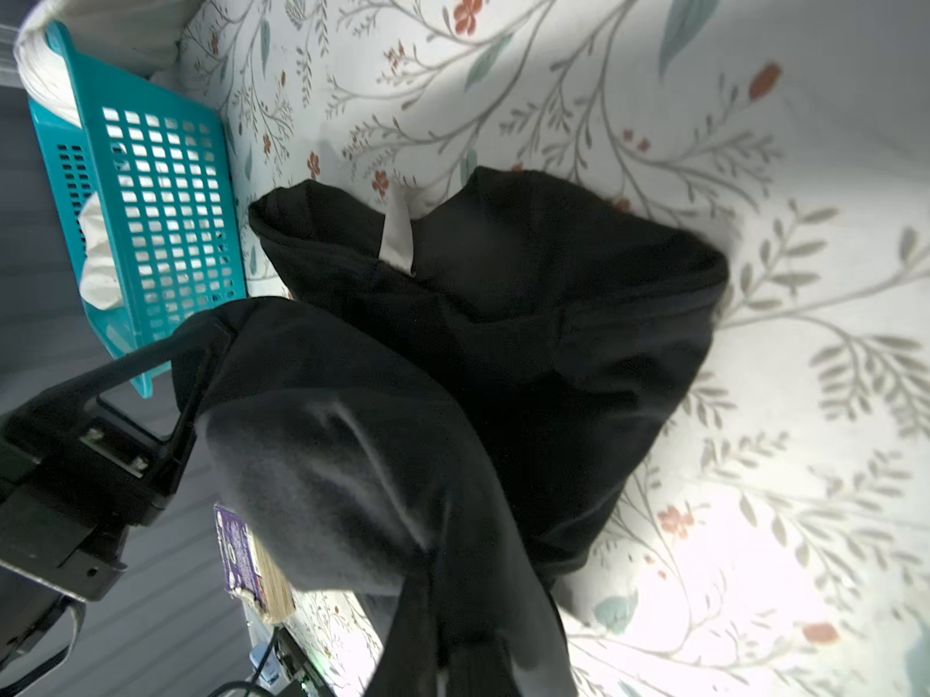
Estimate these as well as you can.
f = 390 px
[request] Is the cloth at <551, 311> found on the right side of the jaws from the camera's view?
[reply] Yes.
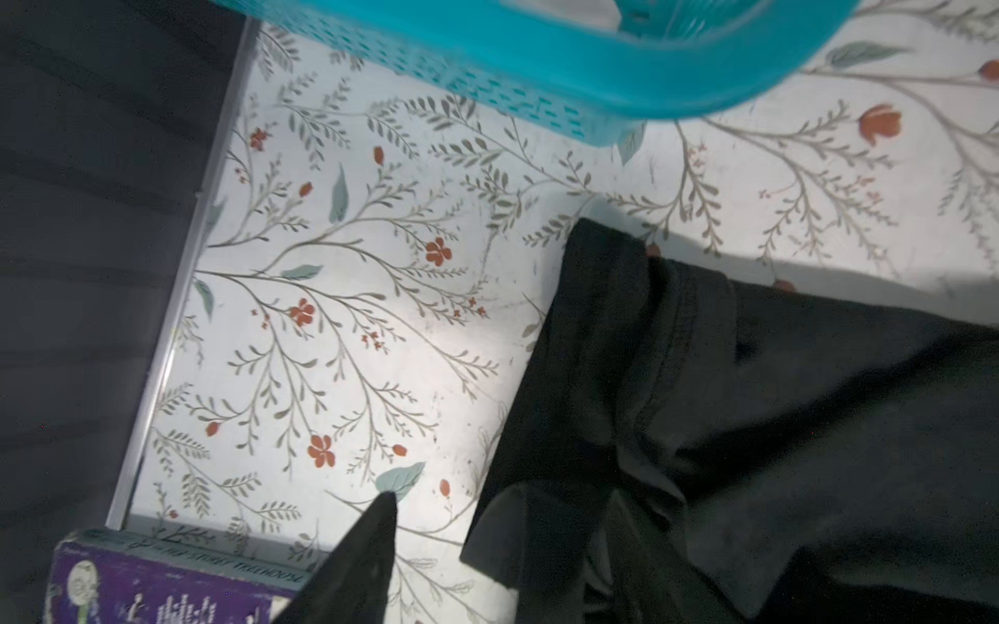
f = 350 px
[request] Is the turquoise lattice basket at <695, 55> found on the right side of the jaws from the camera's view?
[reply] Yes.
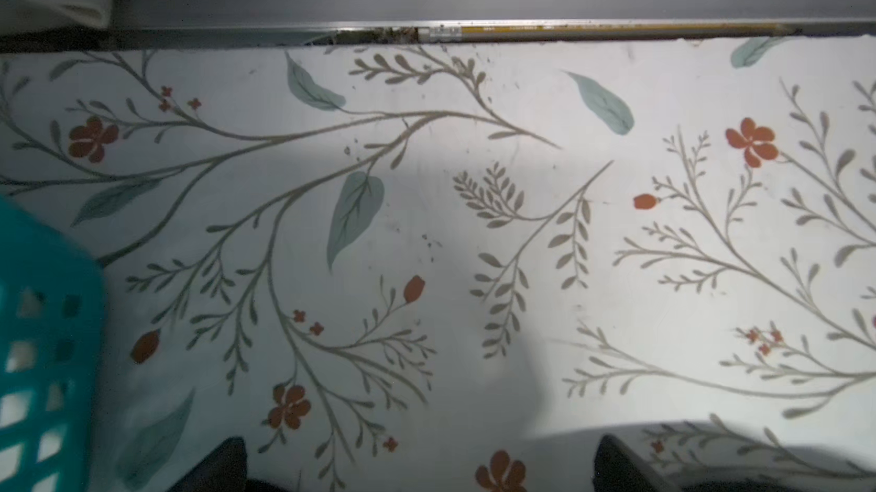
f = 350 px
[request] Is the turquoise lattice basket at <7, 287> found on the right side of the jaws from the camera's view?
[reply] No.
